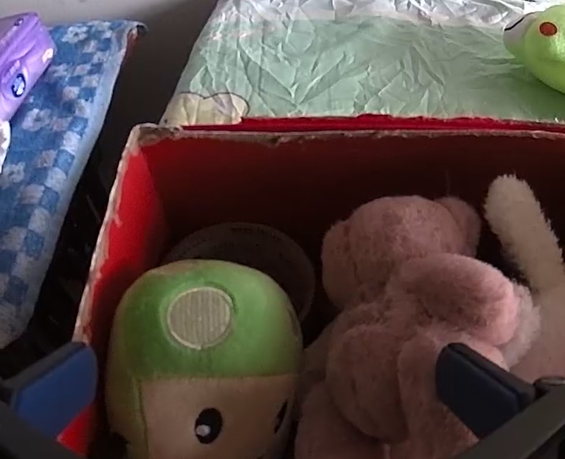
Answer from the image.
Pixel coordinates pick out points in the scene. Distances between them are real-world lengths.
The Euclidean distance from the point at (489, 206) to the point at (315, 364) measures 4 inches.
The distance from the camera to the point at (180, 49) minus the distance to the point at (315, 364) comes out to 19 inches.
Going straight from the point at (180, 49) to the point at (61, 63) covers 8 inches.
The point at (17, 239) lies at roughly 15 inches from the camera.
In the depth comparison of the point at (554, 49) and the point at (61, 63), the closer one is the point at (554, 49).
Taking depth into account, the point at (300, 350) and the point at (554, 49) are 14 inches apart.
